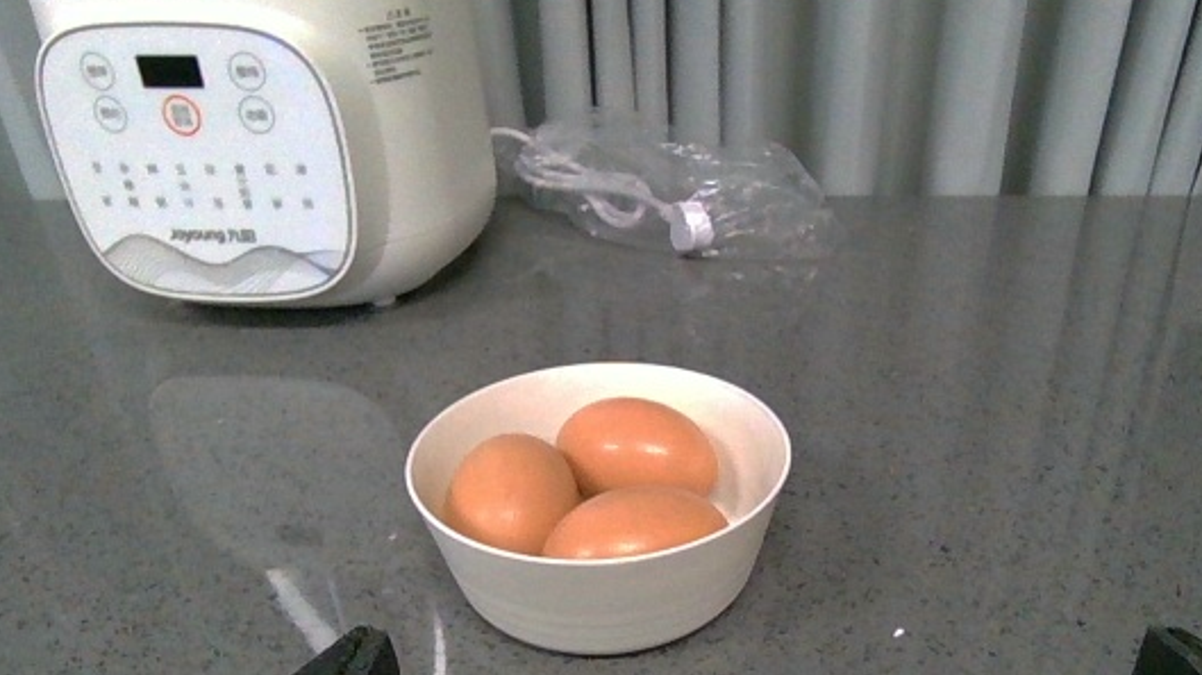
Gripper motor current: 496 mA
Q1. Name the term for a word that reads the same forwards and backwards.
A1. A palindrome

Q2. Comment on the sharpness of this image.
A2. The image is a little soft and grainy, with the small print too blurry to read clearly.

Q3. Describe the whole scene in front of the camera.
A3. A white bowl holding three brown eggs sits on a speckled dark grey countertop. Behind it on the left is a white Joyoung kitchen appliance with a control panel, and next to that is a white cord in a clear plastic bag. Pale grey vertical folds, like a curtain, fill the background.

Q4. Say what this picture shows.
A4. It shows a white bowl of brown eggs on a grey countertop, with a white kitchen appliance and a bagged cord behind it.

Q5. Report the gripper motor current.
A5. 496 mA

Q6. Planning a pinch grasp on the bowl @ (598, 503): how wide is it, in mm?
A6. 105 mm

